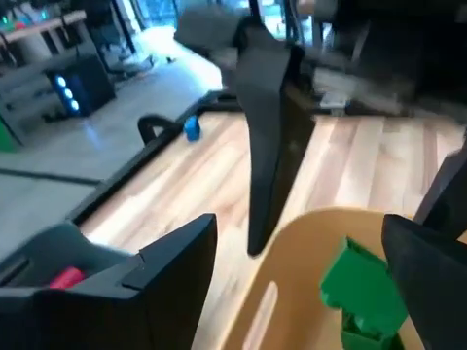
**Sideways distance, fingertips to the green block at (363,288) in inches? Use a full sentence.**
The side-to-side move that centers the gripper on the green block at (363,288) is 1 inch to the right.

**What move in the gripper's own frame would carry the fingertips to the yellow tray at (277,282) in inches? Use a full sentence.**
In the end effector's own frame, reaching the yellow tray at (277,282) takes a move of 0 inches to the left, 4 inches down and 4 inches forward.

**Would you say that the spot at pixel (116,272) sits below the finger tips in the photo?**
Yes.

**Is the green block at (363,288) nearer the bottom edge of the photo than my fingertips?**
Yes.

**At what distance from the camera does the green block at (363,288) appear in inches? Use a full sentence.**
The green block at (363,288) has a depth from the camera of 5 inches.

